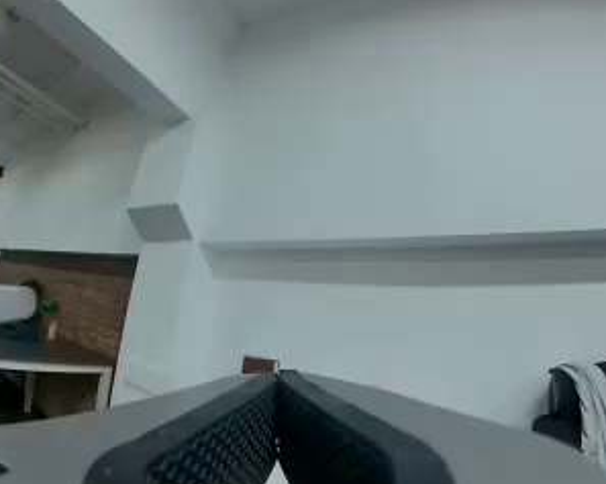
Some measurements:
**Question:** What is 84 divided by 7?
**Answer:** 12

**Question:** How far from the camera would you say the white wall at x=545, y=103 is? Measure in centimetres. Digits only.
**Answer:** 99

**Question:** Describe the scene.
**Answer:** The camera looks up across a grey surface toward tall, pale walls with a long ledge. Two dark, textured gripper fingers meet at the bottom of the view. At the left is a brick area with a desk, and at the right is something black with a striped cloth over it.

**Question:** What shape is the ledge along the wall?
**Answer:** Long, straight and horizontal

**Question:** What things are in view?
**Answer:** Pale walls, a ledge, a brick wall, a desk, a bit of greenery, a small reddish-brown object, a striped cloth over something black, a grey surface and dark gripper fingers.

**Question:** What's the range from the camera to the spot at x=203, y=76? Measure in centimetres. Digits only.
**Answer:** 158

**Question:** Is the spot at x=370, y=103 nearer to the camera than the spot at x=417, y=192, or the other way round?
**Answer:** spot at x=417, y=192

